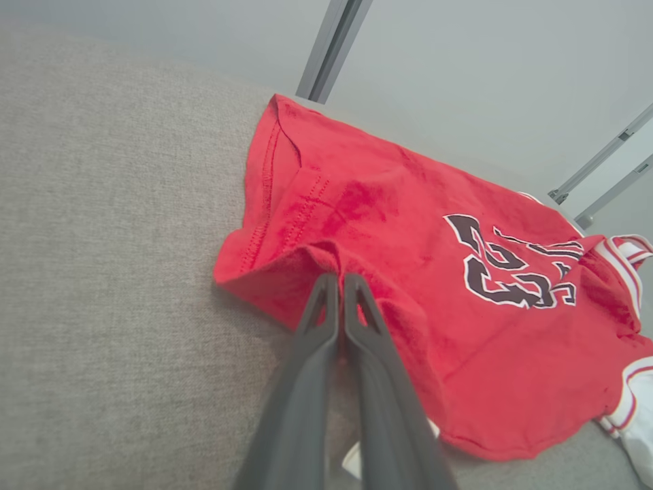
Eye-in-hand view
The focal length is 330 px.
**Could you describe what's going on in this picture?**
A red jersey-style garment with dark lettering outlined in white and white striped trim lies crumpled on a grey fabric-like surface. A gripper reaches in from the bottom of the view, with its tips at the edge of the garment. Behind it is a plain pale grey background with some metal strips.

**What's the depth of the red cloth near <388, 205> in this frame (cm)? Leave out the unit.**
23.0

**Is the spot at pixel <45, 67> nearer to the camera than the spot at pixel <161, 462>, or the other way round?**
spot at pixel <161, 462>

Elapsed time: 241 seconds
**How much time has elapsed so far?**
241 seconds

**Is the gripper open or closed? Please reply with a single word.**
Closed

